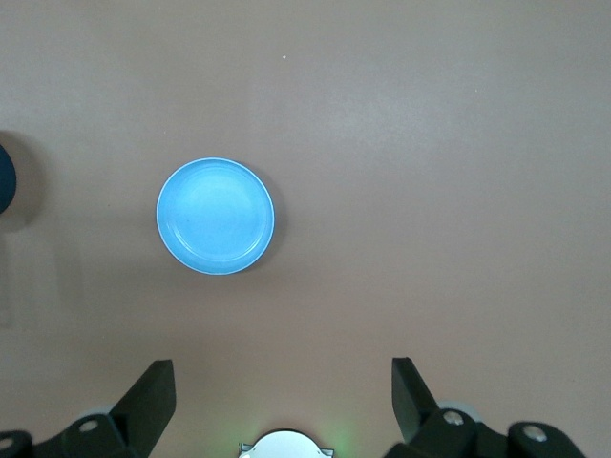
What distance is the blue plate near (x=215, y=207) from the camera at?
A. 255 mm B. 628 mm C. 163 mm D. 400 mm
B.
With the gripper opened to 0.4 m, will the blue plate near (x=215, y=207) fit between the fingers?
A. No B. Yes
B.
